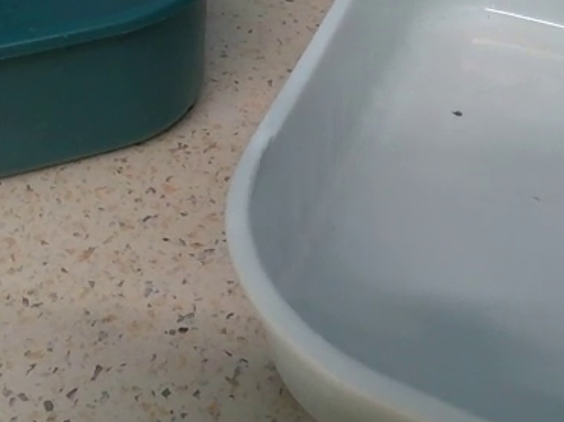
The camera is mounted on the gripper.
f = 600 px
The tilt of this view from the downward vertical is 39°.
